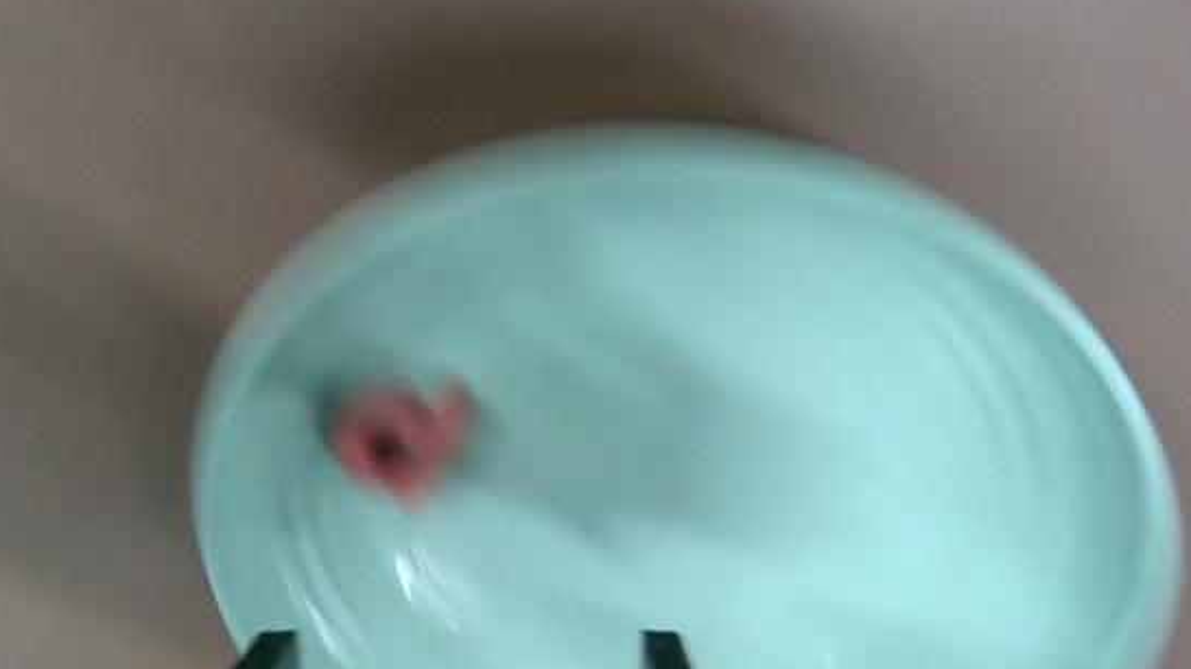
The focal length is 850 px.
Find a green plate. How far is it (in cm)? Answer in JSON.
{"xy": [866, 473], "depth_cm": 18.3}
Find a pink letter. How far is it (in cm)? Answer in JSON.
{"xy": [401, 438], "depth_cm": 18.8}
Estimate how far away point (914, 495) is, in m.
0.183
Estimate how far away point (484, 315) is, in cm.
17.6
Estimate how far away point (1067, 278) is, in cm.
16.0
